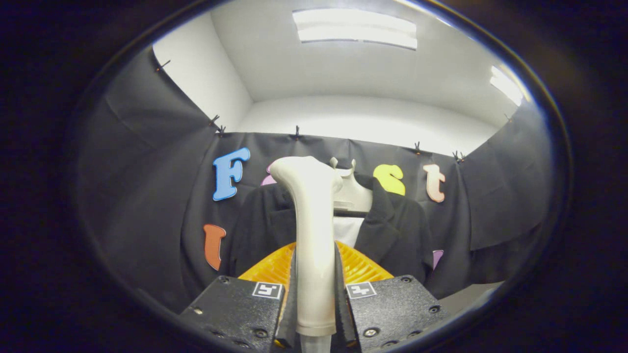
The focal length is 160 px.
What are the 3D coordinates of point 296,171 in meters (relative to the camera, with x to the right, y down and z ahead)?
(-0.022, -0.009, 0.155)

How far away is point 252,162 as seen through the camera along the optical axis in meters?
0.85

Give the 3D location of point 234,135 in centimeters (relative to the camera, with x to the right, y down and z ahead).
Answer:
(-58.7, -35.1, 94.9)

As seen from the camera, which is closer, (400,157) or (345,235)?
(345,235)

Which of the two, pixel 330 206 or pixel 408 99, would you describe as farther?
pixel 408 99

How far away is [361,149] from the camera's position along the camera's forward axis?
959 millimetres

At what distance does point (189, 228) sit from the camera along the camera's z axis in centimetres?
56.8

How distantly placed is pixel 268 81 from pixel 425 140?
191.0cm

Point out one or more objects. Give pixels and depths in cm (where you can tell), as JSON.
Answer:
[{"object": "pale hanger", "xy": [351, 189]}, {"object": "black jacket", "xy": [392, 230], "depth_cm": 24.1}, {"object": "cream garment steamer", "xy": [314, 235], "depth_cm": 11.5}]

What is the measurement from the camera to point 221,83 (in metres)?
1.11

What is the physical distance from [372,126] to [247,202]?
1.38 m

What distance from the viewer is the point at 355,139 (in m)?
1.01

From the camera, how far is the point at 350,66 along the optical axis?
128.3 centimetres

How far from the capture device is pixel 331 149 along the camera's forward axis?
96.1 cm

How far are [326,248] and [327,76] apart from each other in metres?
1.96

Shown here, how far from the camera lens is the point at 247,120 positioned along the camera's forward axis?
64.22 inches

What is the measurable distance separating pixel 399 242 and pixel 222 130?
1208 millimetres

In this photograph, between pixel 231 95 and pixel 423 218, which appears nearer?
pixel 423 218
